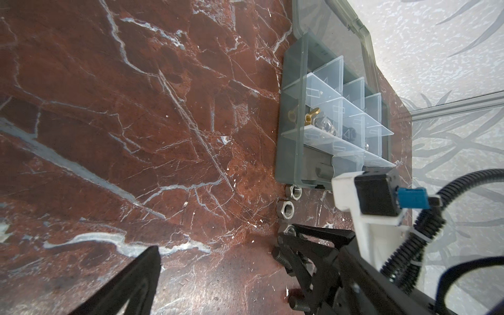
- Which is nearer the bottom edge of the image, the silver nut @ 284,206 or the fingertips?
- The fingertips are nearer the bottom of the image than the silver nut @ 284,206.
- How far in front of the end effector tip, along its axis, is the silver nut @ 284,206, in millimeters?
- About 127 mm along the axis.
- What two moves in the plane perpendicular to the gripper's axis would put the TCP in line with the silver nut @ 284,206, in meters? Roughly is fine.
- Shift 0.05 m right and 0.08 m down.
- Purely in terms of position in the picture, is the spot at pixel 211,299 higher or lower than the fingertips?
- In the picture, the spot at pixel 211,299 appears lower than the fingertips.
